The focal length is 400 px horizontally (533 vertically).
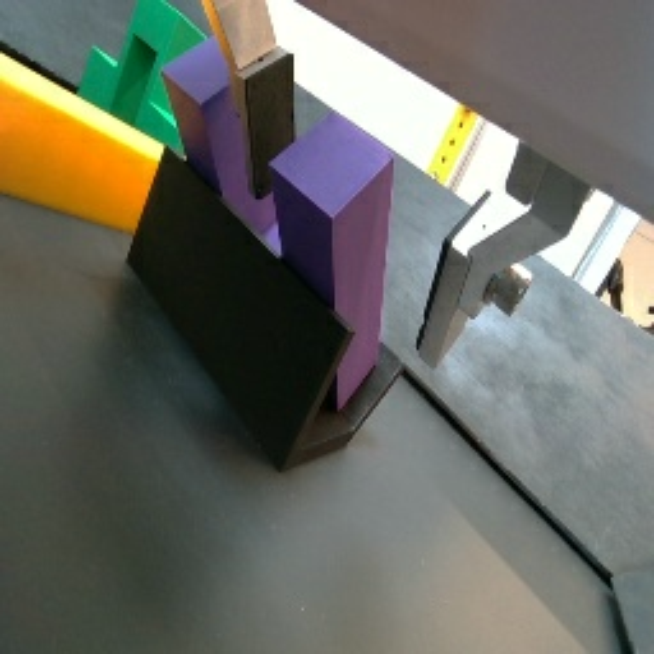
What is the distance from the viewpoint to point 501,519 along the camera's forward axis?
0.834 ft

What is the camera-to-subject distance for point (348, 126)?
13.8cm

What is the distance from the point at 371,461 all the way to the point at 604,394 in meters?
0.271

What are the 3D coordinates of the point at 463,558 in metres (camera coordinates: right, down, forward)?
(0.068, 0.080, 0.186)

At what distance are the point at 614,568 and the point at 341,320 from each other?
282 mm

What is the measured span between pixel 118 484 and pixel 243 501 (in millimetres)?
38

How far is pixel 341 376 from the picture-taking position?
18.0cm

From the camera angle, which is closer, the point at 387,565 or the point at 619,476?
the point at 387,565

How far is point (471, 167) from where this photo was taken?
0.578 m

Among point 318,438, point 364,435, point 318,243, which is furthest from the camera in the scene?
point 364,435

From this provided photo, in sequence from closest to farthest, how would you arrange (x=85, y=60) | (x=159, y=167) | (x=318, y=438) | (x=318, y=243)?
(x=318, y=243) → (x=318, y=438) → (x=159, y=167) → (x=85, y=60)

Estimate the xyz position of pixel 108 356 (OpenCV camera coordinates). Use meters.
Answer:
(-0.074, 0.007, 0.140)

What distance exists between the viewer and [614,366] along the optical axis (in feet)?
1.200

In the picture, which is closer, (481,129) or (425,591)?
(425,591)

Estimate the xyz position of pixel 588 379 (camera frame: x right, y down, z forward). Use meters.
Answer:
(0.244, 0.034, 0.359)

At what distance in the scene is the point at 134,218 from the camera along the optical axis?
0.229 m

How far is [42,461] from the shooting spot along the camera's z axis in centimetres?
9.6

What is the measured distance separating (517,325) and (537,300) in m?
0.038

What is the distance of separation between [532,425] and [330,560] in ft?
0.894

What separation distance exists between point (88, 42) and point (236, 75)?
37.9 centimetres

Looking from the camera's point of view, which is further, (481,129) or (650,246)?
(650,246)

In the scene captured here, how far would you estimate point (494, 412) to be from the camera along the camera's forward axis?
1.127 feet

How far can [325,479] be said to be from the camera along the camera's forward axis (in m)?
0.166
